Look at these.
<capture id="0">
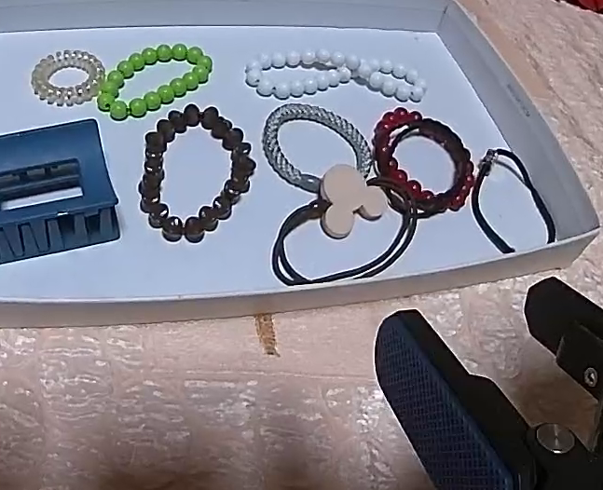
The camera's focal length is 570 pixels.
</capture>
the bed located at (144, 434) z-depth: 20.3 cm
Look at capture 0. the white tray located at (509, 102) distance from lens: 34.7 cm
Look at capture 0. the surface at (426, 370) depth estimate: 9.6 cm
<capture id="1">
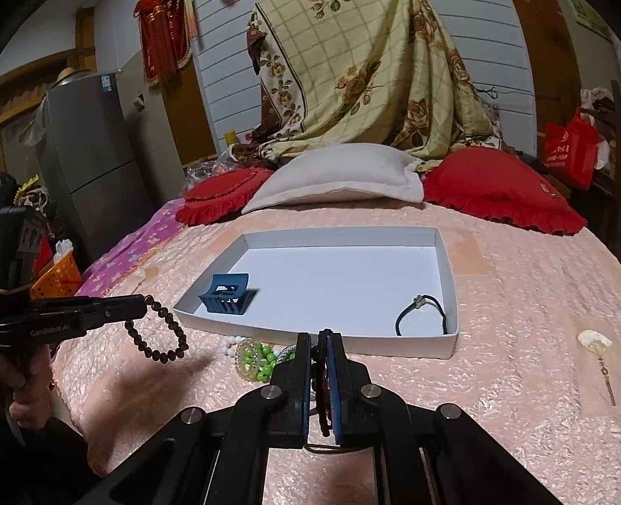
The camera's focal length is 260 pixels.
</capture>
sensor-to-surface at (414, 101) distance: 82.6 cm
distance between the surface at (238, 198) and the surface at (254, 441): 64.7 cm
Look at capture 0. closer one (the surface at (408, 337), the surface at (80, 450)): The surface at (408, 337)
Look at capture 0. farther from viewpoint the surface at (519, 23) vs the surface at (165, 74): The surface at (519, 23)
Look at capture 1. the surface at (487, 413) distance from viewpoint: 13.8 cm
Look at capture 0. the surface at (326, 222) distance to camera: 27.0 cm
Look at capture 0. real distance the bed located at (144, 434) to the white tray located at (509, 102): 28.8 cm
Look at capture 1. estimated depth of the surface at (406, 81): 79.1 cm
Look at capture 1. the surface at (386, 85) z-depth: 79.0 cm
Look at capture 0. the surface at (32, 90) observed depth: 28.0 cm
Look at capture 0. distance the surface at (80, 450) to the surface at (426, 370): 14.9 cm
